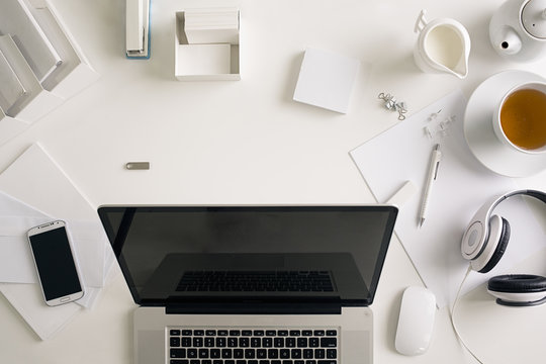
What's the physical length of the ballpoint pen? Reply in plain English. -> Judging from the image, the ballpoint pen is about 135 mm long.
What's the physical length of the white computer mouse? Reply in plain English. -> Judging from the image, the white computer mouse is about 108 mm long.
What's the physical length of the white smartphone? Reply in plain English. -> Judging from the image, the white smartphone is about 136 mm long.
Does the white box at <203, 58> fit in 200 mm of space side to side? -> yes
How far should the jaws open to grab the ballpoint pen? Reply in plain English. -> The physical width of the ballpoint pen comes out to 10 mm.
